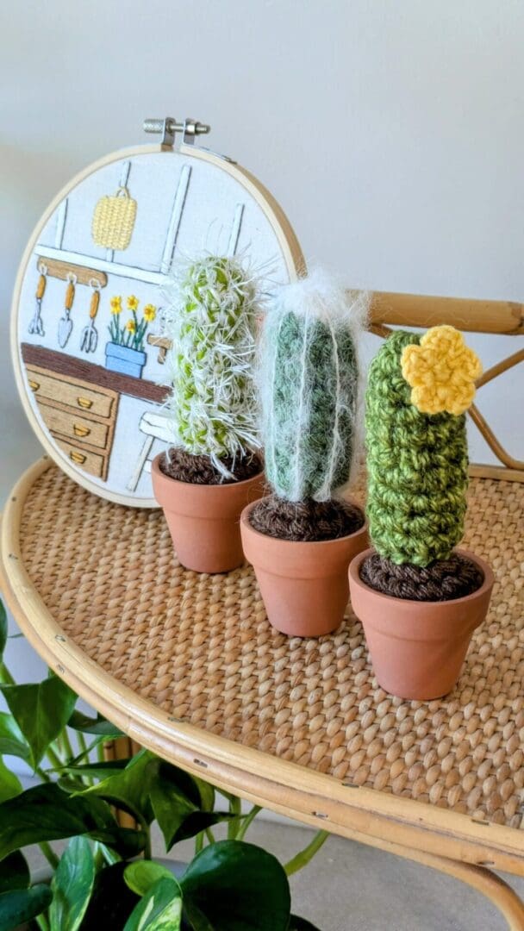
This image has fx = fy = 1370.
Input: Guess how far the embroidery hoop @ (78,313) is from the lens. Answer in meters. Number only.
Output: 0.778
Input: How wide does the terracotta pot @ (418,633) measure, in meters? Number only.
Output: 0.066
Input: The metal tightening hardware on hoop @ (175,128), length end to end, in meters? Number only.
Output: 0.036
